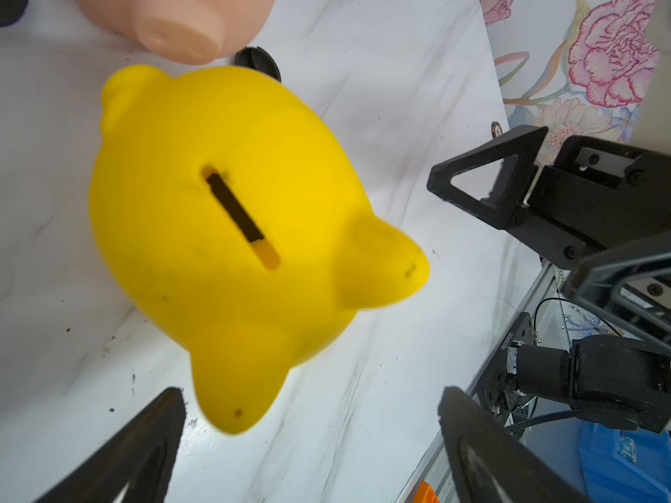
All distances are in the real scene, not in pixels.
From pixel (240, 148) to pixel (641, 330) it is 14.6 centimeters.
From the viewpoint of this photo, pixel (87, 482) is 5.6 centimeters away.
The distance from the camera to pixel (572, 129) is 54.7 centimeters.
Of pixel (66, 178) and pixel (240, 148), the shallower in depth is pixel (240, 148).
